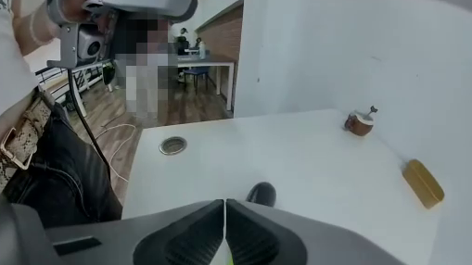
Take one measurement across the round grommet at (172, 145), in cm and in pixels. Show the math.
Real size ≈ 6.9 cm
Endpoints: (159, 150), (186, 141)
Apparent size = √((186 - 159)² + (150 - 141)²) = 28 px
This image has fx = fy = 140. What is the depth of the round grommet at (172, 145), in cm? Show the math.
Depth = focal length × real size / apparent size = 140 × 6.9 / 28 = 34.5 cm
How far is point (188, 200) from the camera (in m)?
0.224
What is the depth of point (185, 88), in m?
3.345
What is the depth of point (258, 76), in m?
0.976
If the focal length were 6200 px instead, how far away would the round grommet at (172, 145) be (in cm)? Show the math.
Depth = focal length × real size / apparent size = 6200 × 6.9 / 28 = 1527.9 cm
